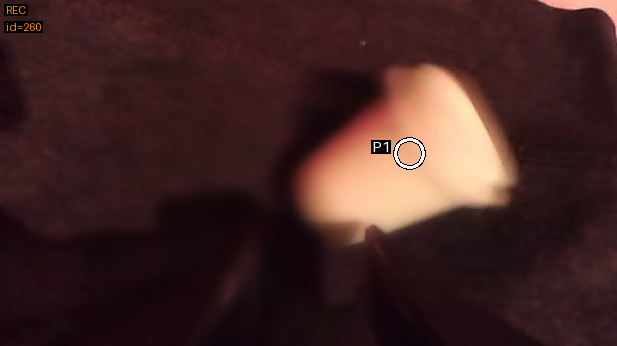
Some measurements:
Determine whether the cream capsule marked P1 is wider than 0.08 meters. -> no
